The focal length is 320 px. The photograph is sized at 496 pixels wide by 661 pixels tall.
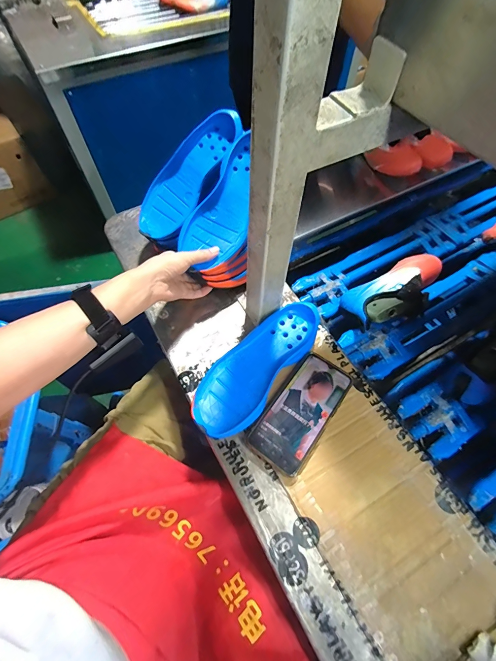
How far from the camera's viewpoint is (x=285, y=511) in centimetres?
38.5

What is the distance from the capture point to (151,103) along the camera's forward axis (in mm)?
1125

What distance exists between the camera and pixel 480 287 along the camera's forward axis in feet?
1.96

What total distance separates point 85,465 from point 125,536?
117mm

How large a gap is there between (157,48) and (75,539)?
1310 mm

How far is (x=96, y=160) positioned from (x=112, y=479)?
119.0 cm

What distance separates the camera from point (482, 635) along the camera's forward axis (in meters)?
0.32

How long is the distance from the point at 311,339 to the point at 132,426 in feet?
1.03

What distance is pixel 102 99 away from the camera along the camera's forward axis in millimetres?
1052

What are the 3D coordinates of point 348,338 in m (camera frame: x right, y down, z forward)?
(0.174, 0.013, 0.548)

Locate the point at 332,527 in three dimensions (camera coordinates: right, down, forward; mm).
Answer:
(99, 232, 374)

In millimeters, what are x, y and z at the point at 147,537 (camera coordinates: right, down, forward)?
(-137, 282, 432)

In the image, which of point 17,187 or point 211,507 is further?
point 17,187

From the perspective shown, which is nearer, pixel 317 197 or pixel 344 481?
pixel 344 481

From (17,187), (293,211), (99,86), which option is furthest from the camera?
(17,187)

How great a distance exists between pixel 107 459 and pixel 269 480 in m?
0.25

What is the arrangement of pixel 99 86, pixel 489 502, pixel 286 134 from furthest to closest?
pixel 99 86 → pixel 489 502 → pixel 286 134

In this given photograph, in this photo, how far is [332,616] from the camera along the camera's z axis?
33.9 centimetres

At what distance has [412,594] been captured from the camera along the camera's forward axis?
1.130 feet

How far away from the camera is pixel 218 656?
348mm

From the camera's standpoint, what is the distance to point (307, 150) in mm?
274

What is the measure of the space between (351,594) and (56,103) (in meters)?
1.38

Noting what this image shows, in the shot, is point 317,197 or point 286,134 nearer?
point 286,134
